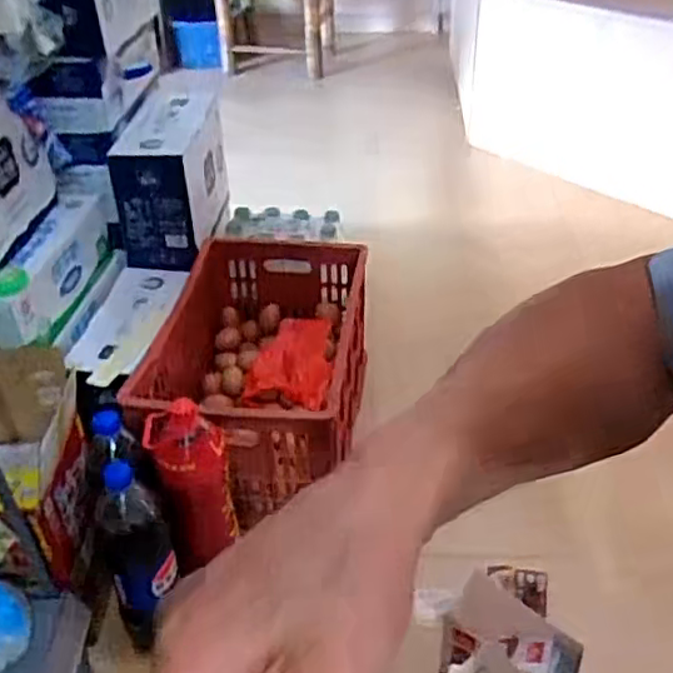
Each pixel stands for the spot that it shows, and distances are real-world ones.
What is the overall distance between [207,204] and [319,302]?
276mm

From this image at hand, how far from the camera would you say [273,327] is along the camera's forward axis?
54.90 inches

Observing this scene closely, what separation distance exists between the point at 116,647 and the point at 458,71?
1.470 meters

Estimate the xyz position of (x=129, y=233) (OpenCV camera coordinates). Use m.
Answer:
(-0.343, -0.171, 1.229)

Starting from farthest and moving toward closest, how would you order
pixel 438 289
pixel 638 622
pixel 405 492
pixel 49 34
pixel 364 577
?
pixel 438 289
pixel 638 622
pixel 49 34
pixel 405 492
pixel 364 577

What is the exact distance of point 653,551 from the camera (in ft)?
3.633

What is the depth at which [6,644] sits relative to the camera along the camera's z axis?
0.750 metres

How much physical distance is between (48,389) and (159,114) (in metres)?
0.442

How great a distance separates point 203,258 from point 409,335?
534mm

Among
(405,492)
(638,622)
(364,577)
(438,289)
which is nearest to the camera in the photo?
(364,577)

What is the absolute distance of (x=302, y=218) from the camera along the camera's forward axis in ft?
4.441

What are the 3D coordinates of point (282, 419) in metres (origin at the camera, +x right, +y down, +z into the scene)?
(-0.074, 0.113, 0.998)

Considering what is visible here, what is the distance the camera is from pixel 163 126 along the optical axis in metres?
1.119

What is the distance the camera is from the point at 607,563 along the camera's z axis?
1.104 metres

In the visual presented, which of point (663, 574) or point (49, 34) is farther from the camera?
point (663, 574)

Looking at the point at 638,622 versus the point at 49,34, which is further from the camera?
the point at 638,622

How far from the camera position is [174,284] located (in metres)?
1.243

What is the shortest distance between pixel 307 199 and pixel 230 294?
1.937 ft

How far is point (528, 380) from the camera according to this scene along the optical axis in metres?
0.320

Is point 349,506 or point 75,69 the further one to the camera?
point 75,69

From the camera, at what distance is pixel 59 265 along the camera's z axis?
3.694 feet

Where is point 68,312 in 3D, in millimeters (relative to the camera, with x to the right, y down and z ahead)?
(-411, -37, 1138)

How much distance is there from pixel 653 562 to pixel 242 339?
78.9 cm
